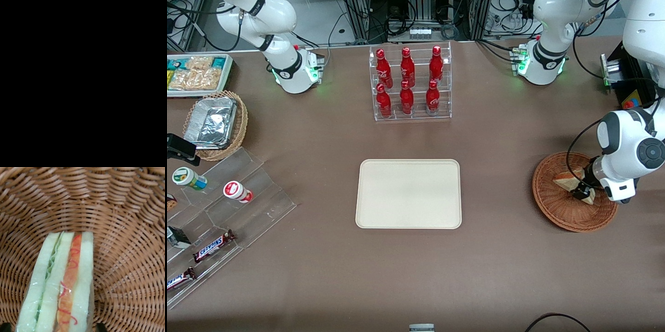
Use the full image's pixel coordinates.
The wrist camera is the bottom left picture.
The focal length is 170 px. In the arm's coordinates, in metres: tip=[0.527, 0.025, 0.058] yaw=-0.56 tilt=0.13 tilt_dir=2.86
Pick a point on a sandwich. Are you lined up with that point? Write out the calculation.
Sandwich: pixel (57, 310)
Where the gripper would land: (54, 328)
Offset right in the image ≈ 0.008 m
Offset up in the image ≈ 0.030 m
Image right, in the arm's axes = (cos(yaw), sin(yaw)) = (cos(-0.56), sin(-0.56)) = (0.847, -0.531)
Image up, in the arm's axes = (-sin(yaw), cos(yaw)) = (0.531, 0.847)
Move = offset right · image right + offset up · image up = 0.008 · (0.847, -0.531) + 0.030 · (0.531, 0.847) = (0.023, 0.021) m
Goal = tip + move = (0.527, 0.025) + (0.023, 0.021) = (0.550, 0.046) m
Length of the move = √(0.023² + 0.021²) = 0.031 m
Lined up (within 0.02 m)? 0.031 ≥ 0.02, so no
